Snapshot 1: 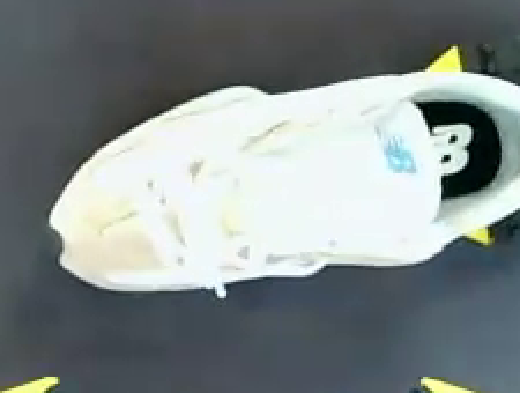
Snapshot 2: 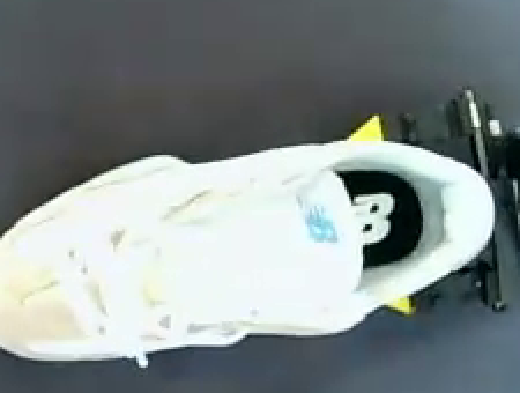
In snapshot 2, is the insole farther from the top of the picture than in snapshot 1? Yes
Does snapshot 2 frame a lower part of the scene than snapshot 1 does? No
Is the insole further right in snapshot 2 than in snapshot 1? No
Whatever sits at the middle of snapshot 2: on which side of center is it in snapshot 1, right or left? Right
